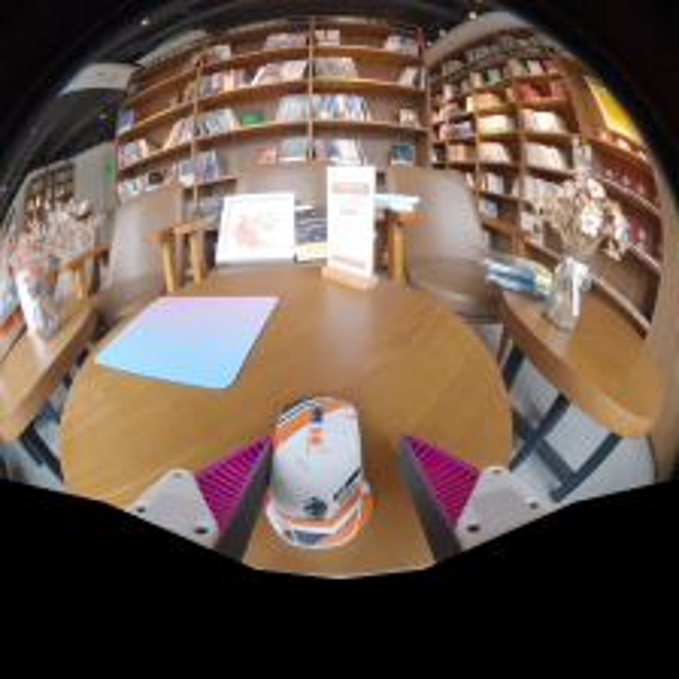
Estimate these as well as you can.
Relative to the camera, the spot at (556, 256) sits at a depth of 1.50 metres.
The estimated depth of the spot at (480, 134) from the camera is 1.91 metres.
The straight-line distance between the spot at (374, 131) and the spot at (186, 380) is 2.20 metres.
Of the spot at (538, 374) and the spot at (186, 380), nearest the camera position is the spot at (186, 380).
